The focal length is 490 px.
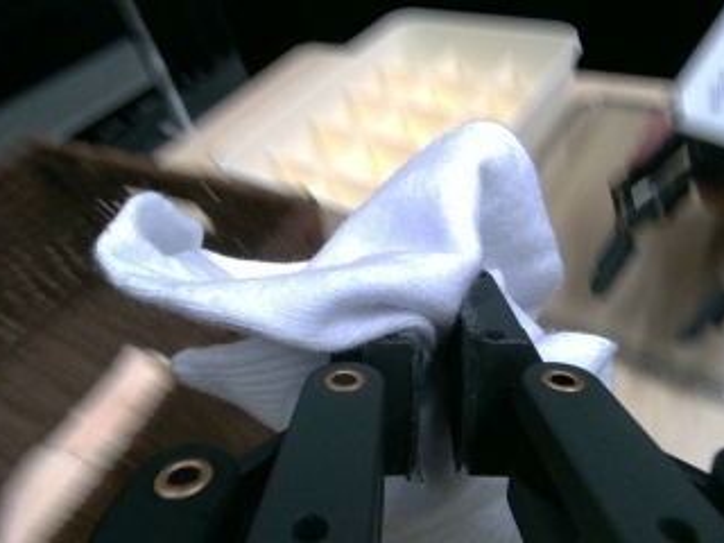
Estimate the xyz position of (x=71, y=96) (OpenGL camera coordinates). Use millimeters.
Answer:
(-947, 573, -1627)

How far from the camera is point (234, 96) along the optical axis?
6.922ft

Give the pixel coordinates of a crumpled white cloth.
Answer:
(415, 243)

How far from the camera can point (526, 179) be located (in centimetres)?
11.8

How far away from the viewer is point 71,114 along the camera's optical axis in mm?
1641

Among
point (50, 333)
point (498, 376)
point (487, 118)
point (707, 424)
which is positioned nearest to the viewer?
point (498, 376)

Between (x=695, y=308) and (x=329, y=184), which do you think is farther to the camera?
(x=329, y=184)

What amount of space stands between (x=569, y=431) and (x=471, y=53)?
49.7cm

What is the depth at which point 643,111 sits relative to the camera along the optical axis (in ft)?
1.511

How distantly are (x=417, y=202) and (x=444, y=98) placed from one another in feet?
1.294

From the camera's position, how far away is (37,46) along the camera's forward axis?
5.005ft

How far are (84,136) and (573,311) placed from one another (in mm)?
2184

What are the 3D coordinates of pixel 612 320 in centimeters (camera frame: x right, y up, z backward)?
(16.4, -3.2, -31.4)

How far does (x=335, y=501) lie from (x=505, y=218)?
9.0cm

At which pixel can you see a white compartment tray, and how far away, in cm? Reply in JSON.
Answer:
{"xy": [433, 91], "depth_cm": 47.8}

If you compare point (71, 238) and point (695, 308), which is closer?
point (695, 308)

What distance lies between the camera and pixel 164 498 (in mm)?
55

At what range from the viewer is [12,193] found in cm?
36.5

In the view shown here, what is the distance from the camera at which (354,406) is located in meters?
0.068
